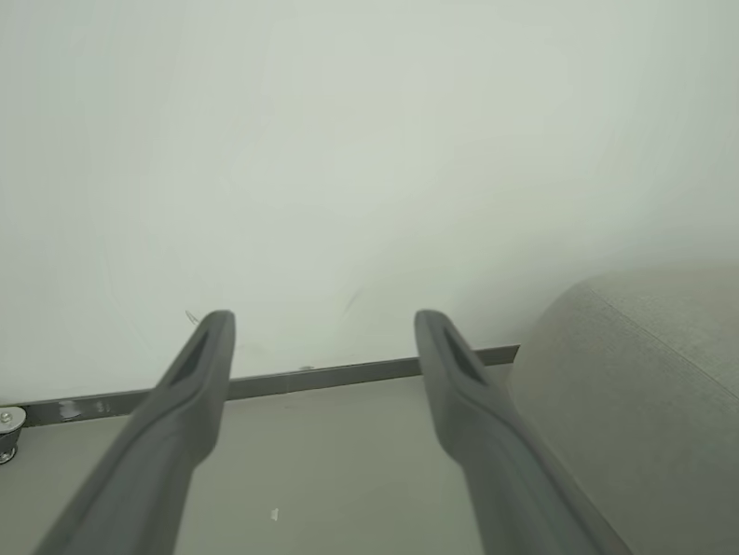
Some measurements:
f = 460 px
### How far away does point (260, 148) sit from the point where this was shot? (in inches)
about 22.4 inches

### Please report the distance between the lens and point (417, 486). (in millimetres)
about 682 millimetres

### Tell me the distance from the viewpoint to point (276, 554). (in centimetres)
about 56.3 centimetres

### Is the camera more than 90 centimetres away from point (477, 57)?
no

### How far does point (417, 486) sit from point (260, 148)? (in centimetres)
about 52.5 centimetres

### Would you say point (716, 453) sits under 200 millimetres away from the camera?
no

